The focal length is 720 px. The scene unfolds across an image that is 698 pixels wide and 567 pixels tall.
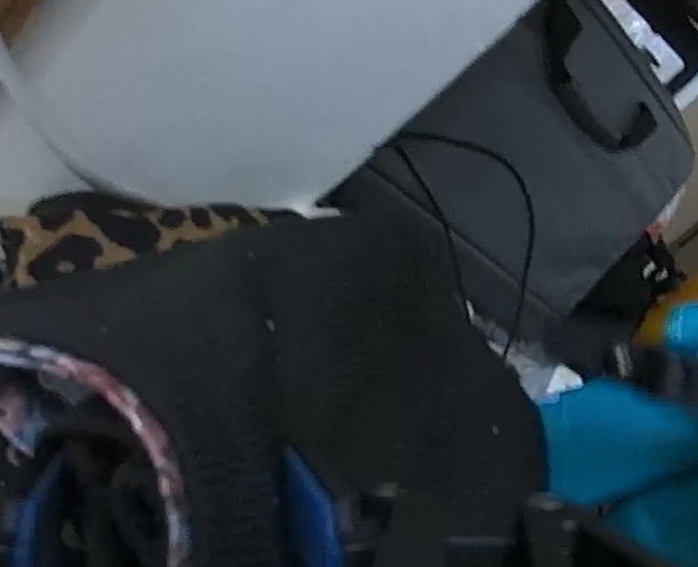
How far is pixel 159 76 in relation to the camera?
0.837 feet

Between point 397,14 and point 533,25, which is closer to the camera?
point 397,14

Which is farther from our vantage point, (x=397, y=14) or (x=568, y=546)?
(x=397, y=14)

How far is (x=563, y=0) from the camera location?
54.1cm

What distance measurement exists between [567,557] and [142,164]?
0.249 meters

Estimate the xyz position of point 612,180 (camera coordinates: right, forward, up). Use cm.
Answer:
(26.0, 66.2, 9.8)

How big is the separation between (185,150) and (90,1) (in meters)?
0.088

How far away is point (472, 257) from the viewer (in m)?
0.656

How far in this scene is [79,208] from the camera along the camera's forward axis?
0.257 meters

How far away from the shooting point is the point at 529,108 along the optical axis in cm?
58.1

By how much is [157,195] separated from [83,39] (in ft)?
0.302

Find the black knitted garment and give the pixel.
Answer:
(278, 340)

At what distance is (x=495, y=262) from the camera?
673mm

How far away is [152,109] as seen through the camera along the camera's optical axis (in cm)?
26.7

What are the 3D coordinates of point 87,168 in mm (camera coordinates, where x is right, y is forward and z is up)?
(-94, 247, 43)

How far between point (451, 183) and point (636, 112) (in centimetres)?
20.6

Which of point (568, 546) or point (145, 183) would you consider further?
point (145, 183)

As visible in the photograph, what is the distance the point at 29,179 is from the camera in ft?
0.859
